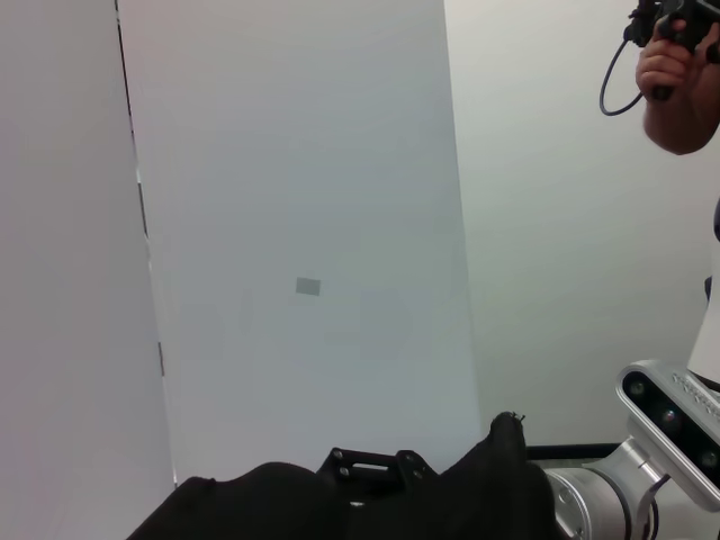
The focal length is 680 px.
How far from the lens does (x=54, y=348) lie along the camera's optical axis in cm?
66.7

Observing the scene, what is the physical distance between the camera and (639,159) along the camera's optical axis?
2.04 metres

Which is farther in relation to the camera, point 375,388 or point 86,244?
point 375,388

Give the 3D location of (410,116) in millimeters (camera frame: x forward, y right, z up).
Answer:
(850, 71, 194)

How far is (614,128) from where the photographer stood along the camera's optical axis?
2.03 m

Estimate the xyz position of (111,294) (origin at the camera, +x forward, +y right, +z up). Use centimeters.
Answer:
(78.2, -27.3, -2.4)

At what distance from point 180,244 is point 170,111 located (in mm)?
167

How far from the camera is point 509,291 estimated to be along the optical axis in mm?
2107

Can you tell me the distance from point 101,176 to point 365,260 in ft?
1.07

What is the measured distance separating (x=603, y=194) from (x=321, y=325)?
1448 mm

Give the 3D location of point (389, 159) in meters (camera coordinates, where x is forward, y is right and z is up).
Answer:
(0.855, 0.047, 0.143)

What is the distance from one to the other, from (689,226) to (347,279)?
5.105 ft

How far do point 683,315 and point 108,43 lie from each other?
1.84 meters

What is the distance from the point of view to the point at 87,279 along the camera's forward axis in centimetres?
73.3

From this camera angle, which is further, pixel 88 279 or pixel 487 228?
pixel 487 228

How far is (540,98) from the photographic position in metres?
2.04

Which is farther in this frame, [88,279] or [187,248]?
[187,248]

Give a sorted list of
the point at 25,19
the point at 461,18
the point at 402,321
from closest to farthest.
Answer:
1. the point at 25,19
2. the point at 402,321
3. the point at 461,18

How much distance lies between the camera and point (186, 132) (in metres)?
0.87

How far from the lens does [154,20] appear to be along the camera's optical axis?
85.6cm

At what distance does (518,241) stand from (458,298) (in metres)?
1.28

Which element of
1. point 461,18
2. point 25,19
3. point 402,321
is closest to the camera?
point 25,19

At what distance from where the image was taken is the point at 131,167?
856 mm
